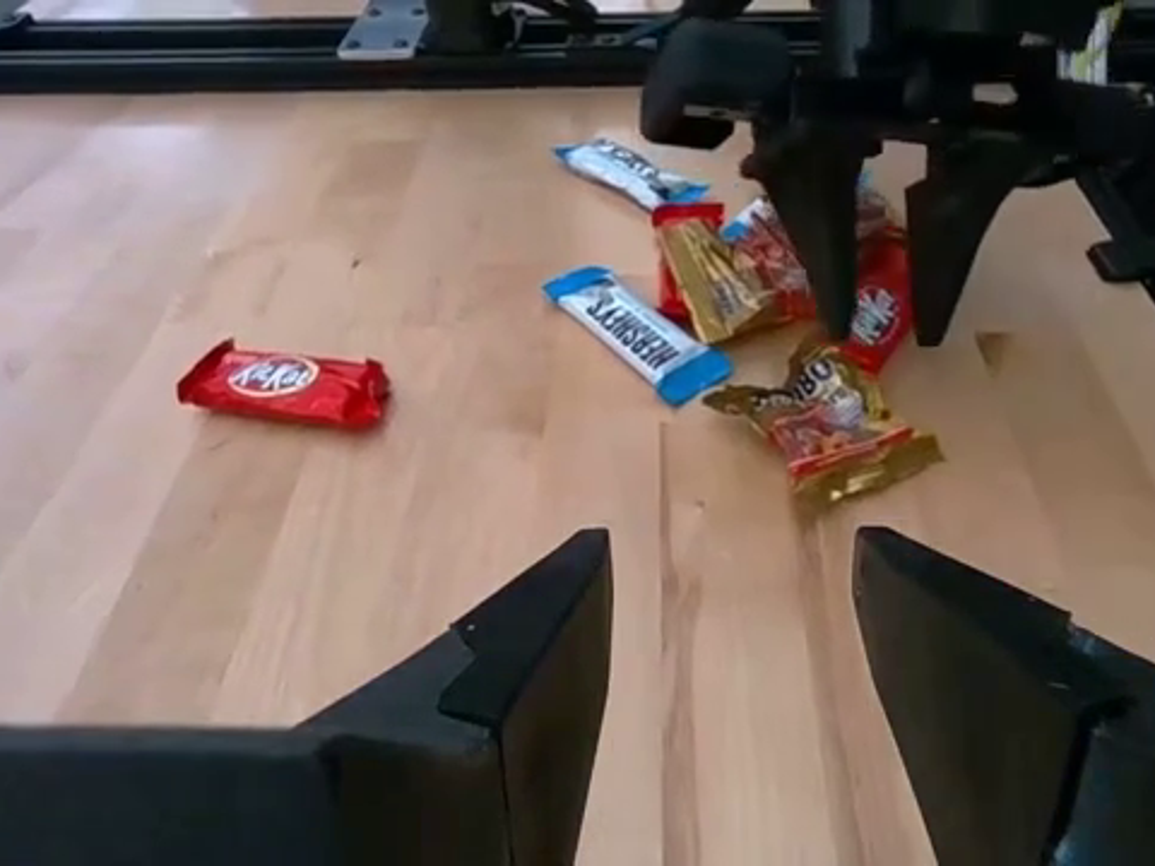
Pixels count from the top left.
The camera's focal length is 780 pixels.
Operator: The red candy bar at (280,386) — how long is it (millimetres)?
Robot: approx. 82 millimetres
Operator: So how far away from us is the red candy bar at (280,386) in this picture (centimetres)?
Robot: approx. 31.5 centimetres
